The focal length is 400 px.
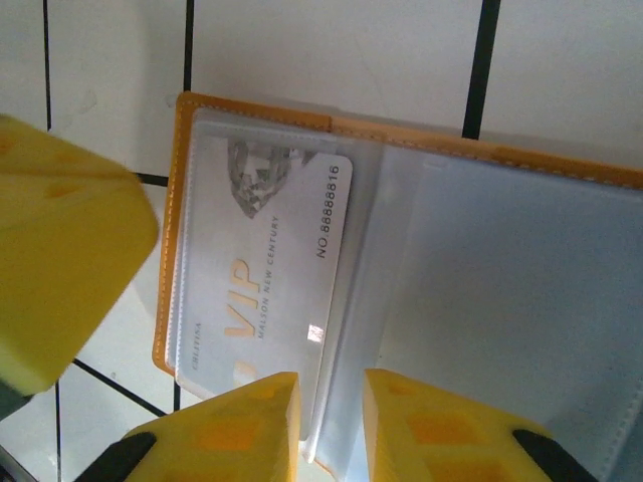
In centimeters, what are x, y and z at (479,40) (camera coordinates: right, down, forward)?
(3.6, -4.6, 8.9)

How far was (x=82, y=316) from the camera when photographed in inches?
2.85

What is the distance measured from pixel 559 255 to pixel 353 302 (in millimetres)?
49

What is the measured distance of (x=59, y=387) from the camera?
0.217 metres

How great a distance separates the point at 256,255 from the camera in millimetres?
121

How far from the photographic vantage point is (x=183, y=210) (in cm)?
13.8

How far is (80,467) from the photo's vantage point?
21.5cm

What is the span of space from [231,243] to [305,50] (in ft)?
0.202

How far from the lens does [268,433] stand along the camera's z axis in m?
0.064

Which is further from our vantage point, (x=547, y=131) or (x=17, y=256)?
(x=547, y=131)

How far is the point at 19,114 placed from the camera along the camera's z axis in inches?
8.15

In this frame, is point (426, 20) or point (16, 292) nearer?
point (16, 292)

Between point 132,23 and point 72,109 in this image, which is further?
point 72,109

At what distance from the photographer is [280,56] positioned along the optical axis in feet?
0.387

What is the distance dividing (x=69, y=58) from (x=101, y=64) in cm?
2.6

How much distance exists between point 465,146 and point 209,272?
0.088 metres

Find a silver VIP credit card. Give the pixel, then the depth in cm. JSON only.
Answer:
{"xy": [266, 272], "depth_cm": 12.0}

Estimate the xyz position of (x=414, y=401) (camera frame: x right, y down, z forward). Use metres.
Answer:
(0.017, 0.029, 0.073)
